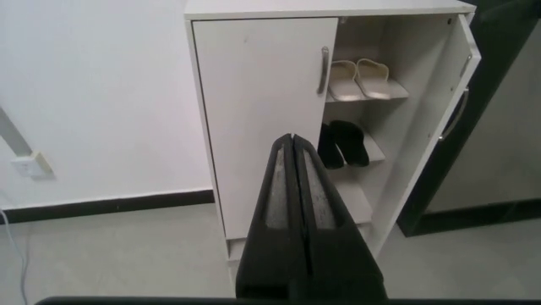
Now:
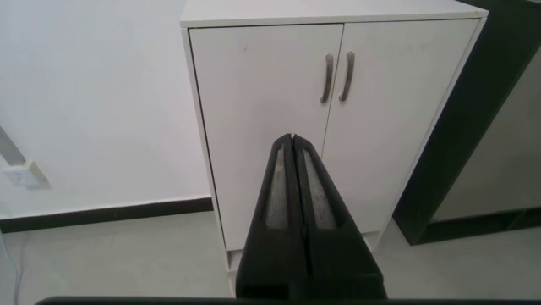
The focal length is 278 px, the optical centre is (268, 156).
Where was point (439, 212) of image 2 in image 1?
[433, 203]
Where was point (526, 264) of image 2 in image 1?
[517, 255]
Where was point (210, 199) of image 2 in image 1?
[211, 191]
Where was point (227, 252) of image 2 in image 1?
[227, 242]
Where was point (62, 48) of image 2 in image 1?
[68, 42]
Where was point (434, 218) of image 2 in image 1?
[429, 209]
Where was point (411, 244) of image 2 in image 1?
[406, 236]
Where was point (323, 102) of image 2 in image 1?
[319, 93]
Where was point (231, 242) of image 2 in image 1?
[231, 232]
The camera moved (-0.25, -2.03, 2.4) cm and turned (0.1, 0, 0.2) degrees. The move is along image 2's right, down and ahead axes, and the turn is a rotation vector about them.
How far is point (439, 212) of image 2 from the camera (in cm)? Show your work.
Match in image 1: (433, 203)
Lens distortion: small
With the camera's turn undone = (433, 203) rotated by (-0.1, 0, -0.2) degrees = (433, 203)
Disparity in y = 203 - 212 = -9 px, too small to triangulate
Depth: about 79.8 cm
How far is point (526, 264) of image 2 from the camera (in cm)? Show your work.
Match in image 1: (517, 255)
Lens distortion: small
With the camera's turn undone = (517, 255) rotated by (-0.1, 0, -0.2) degrees = (517, 255)
Disparity in x = 517 - 526 = -9 px, too small to triangulate
Depth: about 89.2 cm
